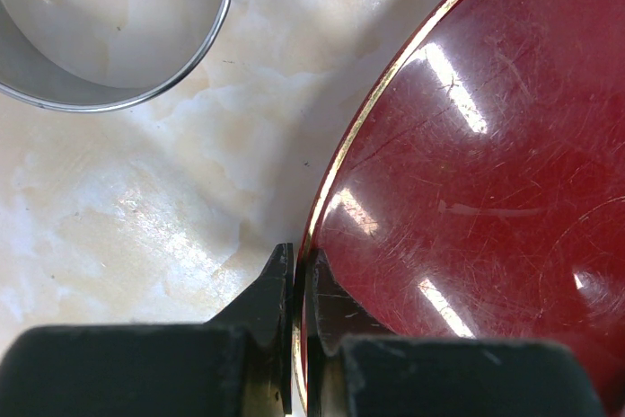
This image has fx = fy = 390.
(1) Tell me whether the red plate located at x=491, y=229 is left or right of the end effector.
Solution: Should be right.
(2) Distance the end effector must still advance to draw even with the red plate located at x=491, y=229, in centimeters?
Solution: 1.5 cm along the approach axis.
